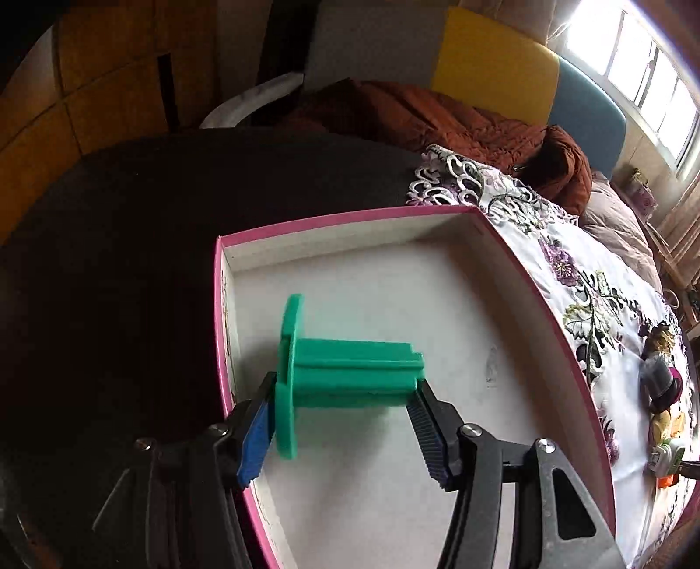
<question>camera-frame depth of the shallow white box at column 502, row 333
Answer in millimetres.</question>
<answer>158mm</answer>
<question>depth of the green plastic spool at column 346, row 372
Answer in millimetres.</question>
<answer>102mm</answer>
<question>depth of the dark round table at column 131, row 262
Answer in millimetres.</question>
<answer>167mm</answer>
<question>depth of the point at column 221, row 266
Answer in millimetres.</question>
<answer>137mm</answer>
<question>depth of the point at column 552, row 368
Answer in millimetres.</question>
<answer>135mm</answer>
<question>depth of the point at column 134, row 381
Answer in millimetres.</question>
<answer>123mm</answer>
